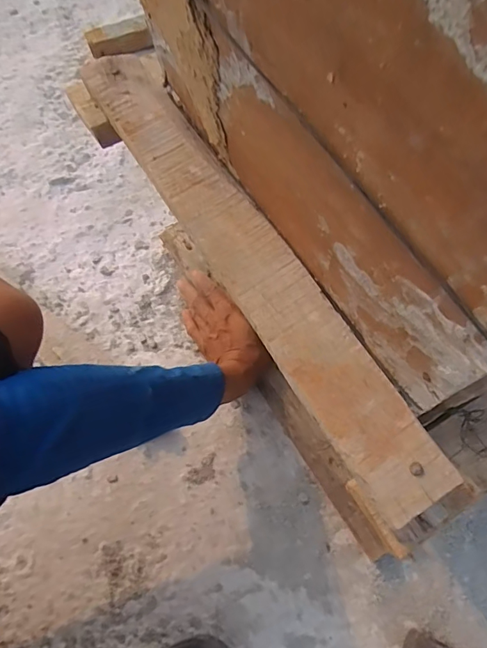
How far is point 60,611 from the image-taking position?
538mm

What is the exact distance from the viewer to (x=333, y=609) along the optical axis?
1.664 feet

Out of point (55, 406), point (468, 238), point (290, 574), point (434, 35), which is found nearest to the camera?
point (434, 35)

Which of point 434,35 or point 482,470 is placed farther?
point 482,470

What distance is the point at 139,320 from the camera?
64.9 centimetres

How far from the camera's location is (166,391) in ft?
1.403

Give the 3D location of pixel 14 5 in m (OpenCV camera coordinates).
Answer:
(-0.499, -0.697, 0.953)

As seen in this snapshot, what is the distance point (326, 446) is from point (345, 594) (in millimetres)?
154

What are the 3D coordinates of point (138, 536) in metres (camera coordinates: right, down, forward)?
(-0.122, 0.249, 0.557)

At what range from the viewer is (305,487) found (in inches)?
21.67

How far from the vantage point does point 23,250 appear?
71.0cm

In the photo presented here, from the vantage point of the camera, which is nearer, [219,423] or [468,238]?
[468,238]

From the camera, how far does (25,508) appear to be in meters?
0.581

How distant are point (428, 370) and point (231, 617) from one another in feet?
1.360

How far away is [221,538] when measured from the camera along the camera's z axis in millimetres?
546

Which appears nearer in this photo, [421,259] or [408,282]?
[421,259]

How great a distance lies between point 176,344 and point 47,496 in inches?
9.44

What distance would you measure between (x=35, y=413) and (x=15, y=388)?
0.024m

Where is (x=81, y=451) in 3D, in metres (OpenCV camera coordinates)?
(-0.128, 0.100, 0.374)

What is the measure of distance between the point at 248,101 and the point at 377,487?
0.249m

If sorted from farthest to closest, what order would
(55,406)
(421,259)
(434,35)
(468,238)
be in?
(55,406)
(421,259)
(468,238)
(434,35)

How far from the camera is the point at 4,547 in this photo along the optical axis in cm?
56.8

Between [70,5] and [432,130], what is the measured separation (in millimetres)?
1105
